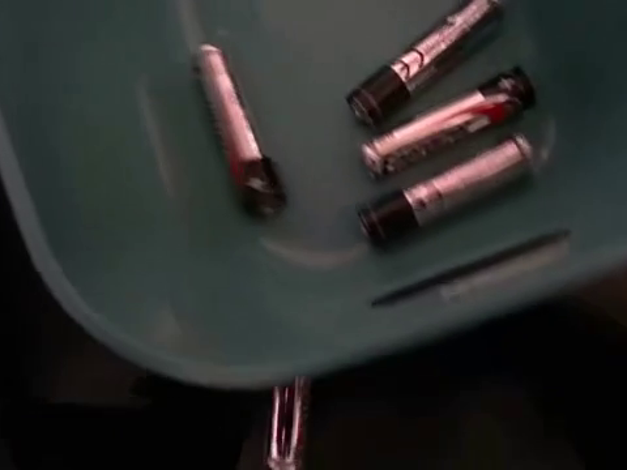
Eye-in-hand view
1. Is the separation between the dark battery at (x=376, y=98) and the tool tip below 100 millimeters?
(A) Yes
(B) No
(A)
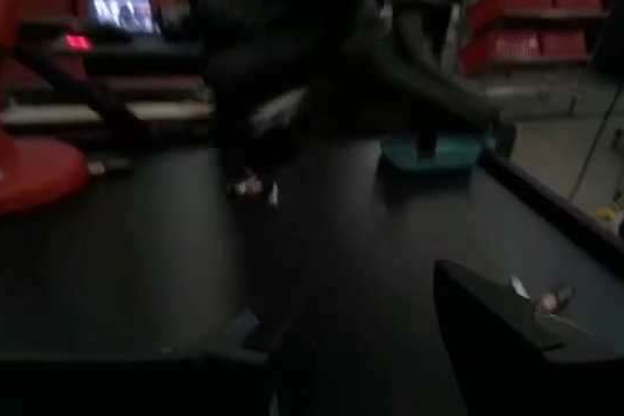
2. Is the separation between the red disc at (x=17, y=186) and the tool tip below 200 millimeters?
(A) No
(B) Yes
(A)
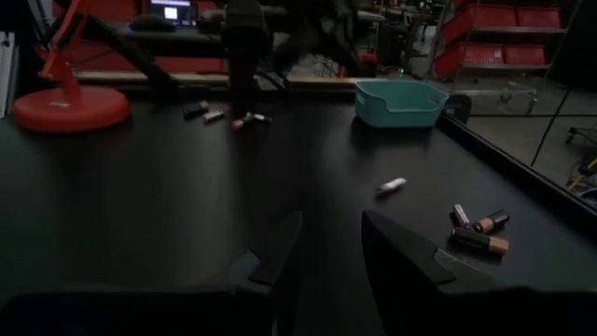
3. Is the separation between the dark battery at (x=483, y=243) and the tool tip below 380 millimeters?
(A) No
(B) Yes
(B)
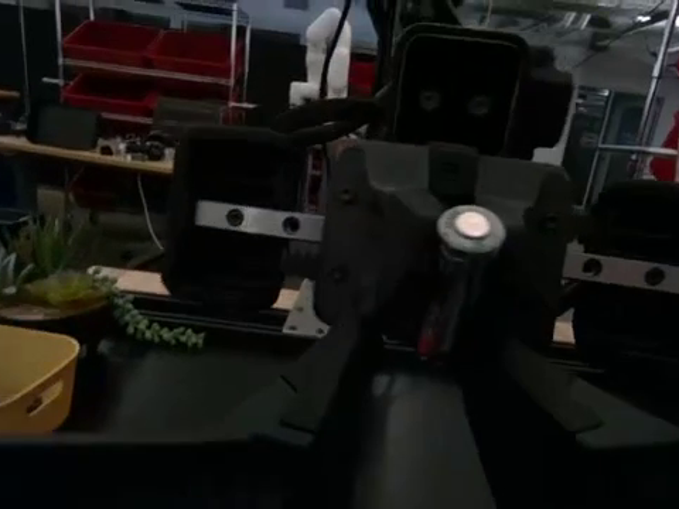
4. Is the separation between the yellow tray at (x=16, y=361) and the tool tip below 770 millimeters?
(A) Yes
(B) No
(A)
